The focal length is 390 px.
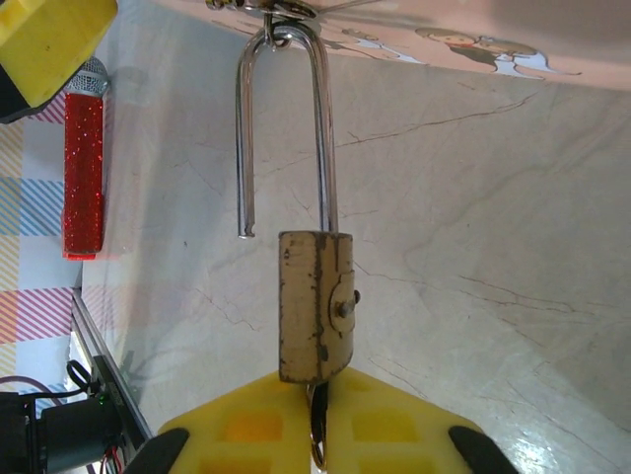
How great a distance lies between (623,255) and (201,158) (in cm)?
23.1

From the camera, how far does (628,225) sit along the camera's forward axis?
0.283ft

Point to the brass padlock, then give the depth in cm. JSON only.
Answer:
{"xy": [315, 306], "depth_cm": 6.9}

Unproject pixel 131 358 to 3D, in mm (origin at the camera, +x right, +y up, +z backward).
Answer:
(-177, -119, -380)

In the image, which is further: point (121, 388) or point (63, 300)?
point (63, 300)

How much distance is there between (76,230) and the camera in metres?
0.463

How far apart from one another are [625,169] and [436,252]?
5.2 centimetres

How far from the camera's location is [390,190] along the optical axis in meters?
0.138

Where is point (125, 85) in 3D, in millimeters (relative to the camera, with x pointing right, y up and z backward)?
(-195, 161, -405)

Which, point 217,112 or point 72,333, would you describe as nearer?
point 217,112

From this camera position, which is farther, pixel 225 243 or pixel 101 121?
pixel 101 121

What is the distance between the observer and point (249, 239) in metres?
0.211

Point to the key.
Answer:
[316, 434]

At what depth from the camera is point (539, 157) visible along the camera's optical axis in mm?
100

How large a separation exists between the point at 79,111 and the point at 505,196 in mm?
477

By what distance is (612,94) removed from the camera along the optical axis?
8.9 cm

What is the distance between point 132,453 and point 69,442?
0.212 ft

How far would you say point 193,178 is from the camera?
10.57 inches

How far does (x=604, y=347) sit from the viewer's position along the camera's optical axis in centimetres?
8.9
